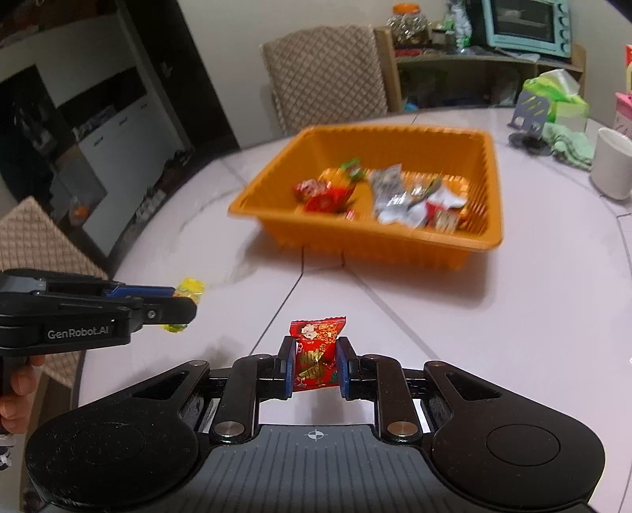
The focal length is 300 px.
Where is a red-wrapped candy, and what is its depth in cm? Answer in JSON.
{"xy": [316, 355], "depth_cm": 13.9}
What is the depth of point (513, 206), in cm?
30.3
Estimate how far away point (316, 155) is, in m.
0.425
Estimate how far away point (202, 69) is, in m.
2.233
